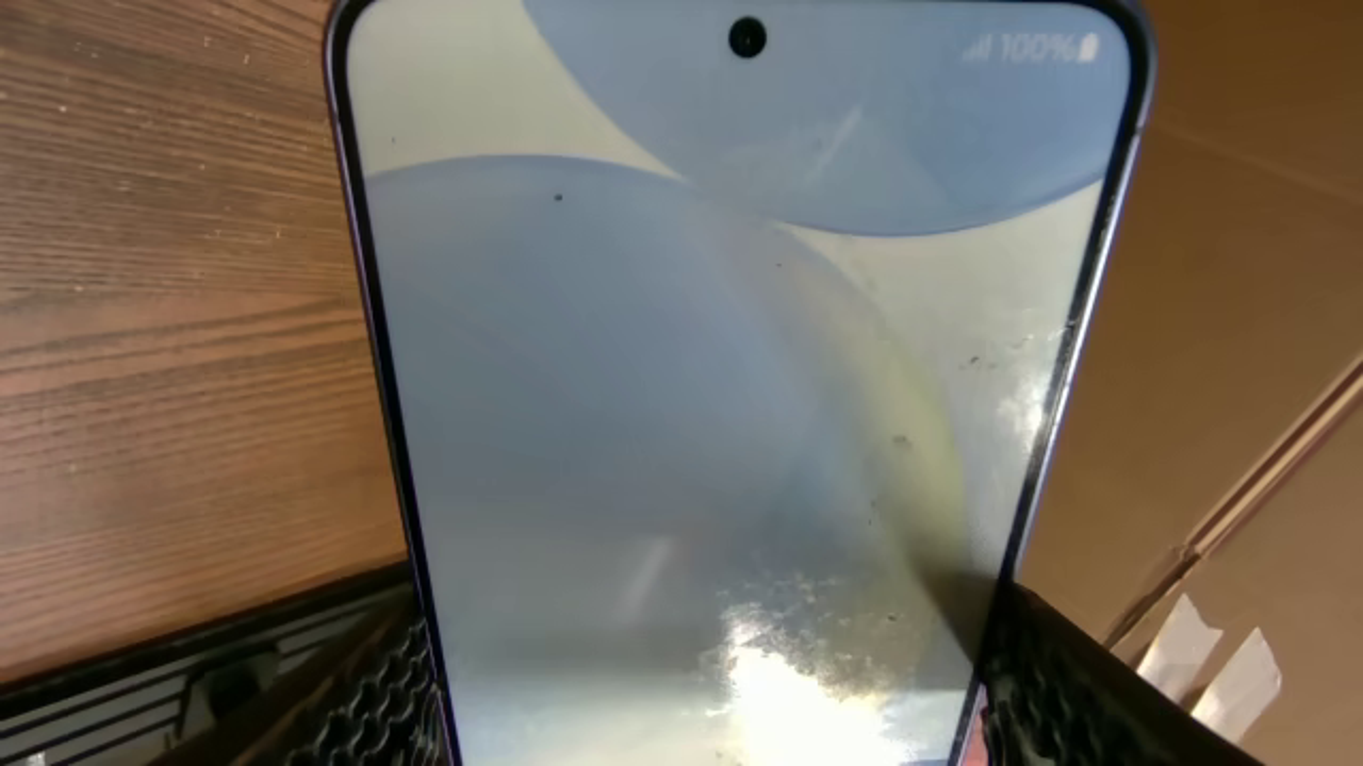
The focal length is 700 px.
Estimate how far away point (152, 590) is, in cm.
34.3
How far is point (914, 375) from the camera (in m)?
0.07
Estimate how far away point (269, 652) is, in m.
0.40
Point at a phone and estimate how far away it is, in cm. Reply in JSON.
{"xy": [735, 213], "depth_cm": 6.8}
